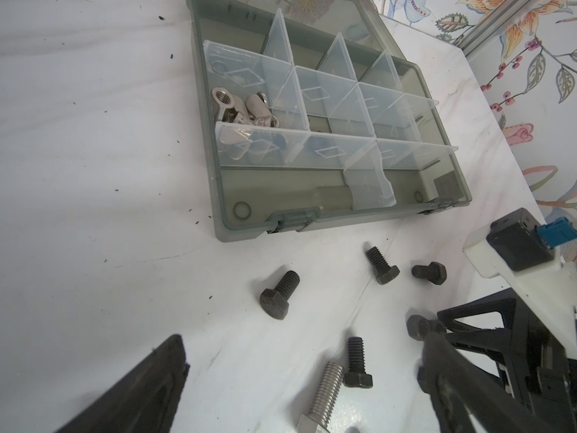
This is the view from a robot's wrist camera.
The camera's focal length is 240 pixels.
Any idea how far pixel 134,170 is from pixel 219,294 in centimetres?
10.7
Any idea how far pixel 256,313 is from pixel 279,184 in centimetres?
10.8
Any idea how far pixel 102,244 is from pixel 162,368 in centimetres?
11.9
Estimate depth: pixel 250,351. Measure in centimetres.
18.3
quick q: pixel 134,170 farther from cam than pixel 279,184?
No.
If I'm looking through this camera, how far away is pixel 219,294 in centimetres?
18.6
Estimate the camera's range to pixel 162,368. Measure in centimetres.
8.4
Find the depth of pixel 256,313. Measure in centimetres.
19.3
